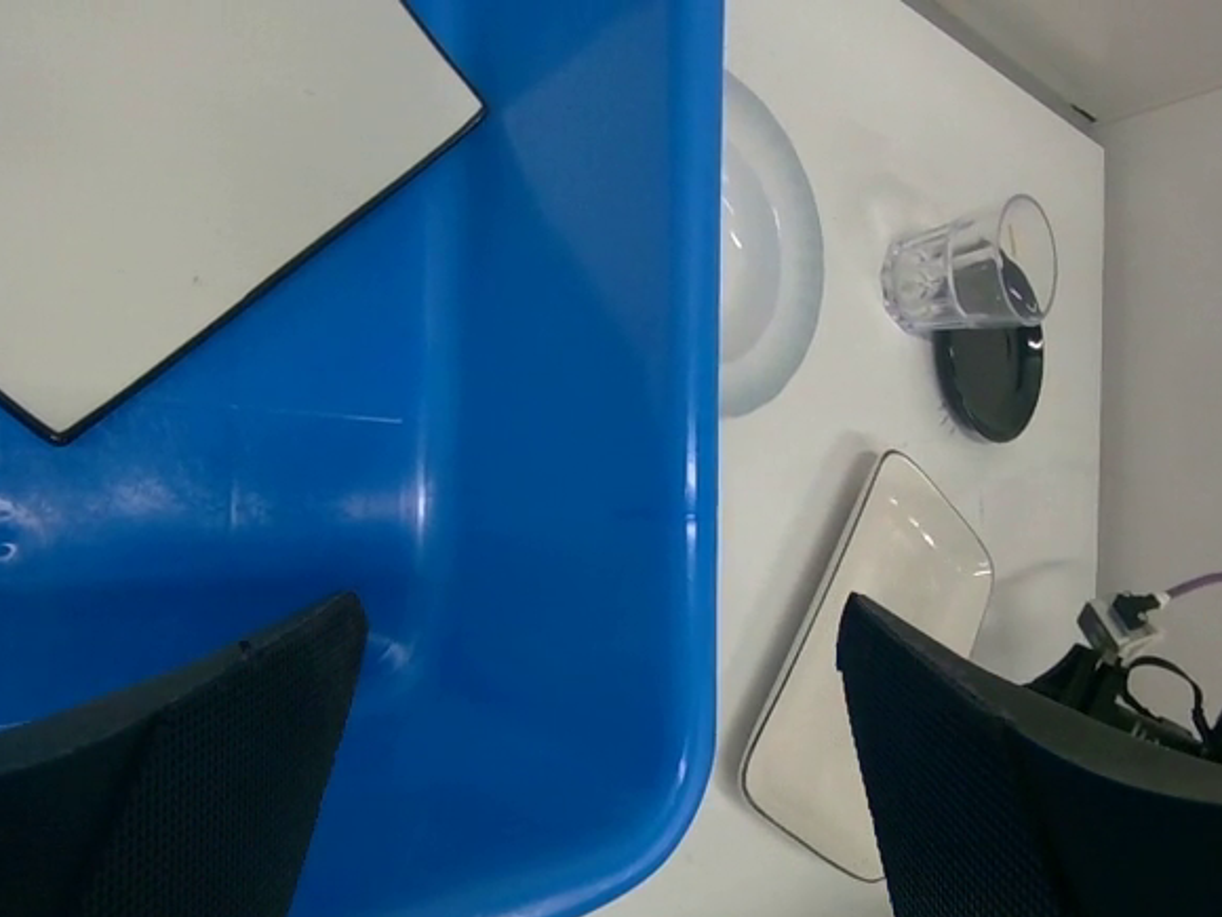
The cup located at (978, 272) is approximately 7 centimeters in width.
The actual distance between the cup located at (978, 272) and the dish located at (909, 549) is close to 20 centimeters.
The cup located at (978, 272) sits 53 centimeters from the camera.
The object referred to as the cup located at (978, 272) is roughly 11 centimeters long.
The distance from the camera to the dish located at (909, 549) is 60 centimeters.
